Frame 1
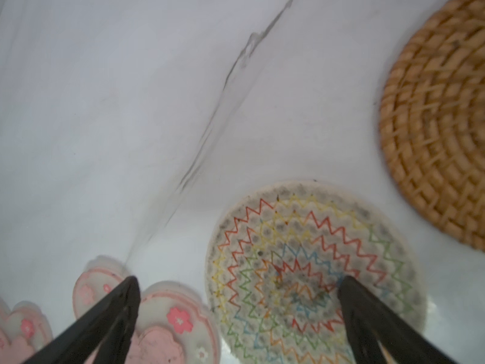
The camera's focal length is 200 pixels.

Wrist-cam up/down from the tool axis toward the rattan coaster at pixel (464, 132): up
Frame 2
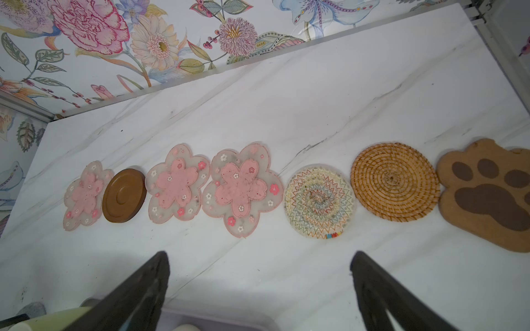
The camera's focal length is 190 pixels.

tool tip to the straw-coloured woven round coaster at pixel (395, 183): 258 millimeters
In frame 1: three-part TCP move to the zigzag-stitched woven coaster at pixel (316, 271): right 41 millimeters, up 0 millimeters, forward 8 millimeters
